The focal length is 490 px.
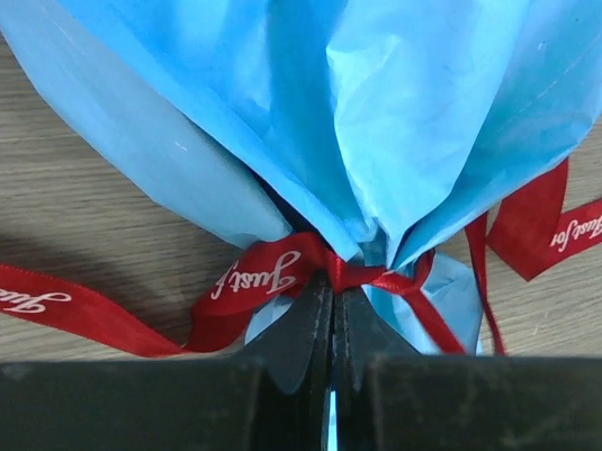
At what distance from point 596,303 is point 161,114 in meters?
0.261

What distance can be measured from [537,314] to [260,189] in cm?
19.1

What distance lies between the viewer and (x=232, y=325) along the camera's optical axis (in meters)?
0.166

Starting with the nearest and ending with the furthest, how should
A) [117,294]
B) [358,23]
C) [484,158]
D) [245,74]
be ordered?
1. [358,23]
2. [245,74]
3. [484,158]
4. [117,294]

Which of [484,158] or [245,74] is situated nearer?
[245,74]

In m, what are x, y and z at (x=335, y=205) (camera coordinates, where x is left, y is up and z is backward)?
(-0.010, 0.005, -0.130)

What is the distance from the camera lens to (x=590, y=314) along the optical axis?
0.871ft

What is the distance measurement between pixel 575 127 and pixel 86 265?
16.7 cm

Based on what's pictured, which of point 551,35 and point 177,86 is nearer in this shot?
point 177,86

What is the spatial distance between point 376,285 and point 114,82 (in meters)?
0.090

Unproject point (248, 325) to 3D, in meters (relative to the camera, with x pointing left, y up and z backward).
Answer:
(0.017, -0.033, -0.163)

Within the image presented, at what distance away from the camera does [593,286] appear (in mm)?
262

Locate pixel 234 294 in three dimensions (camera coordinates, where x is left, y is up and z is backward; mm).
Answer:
(21, -22, -160)

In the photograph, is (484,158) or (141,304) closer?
(484,158)

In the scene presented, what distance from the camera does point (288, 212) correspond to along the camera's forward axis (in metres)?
0.139

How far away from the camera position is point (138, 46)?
0.113 m

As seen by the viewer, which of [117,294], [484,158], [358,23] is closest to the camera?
[358,23]

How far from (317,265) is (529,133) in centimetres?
8.0

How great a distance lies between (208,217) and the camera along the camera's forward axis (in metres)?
0.140

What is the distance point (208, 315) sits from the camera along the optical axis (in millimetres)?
174

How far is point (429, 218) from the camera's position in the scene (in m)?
0.145

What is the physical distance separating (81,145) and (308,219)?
0.086 m

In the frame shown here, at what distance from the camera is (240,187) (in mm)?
129
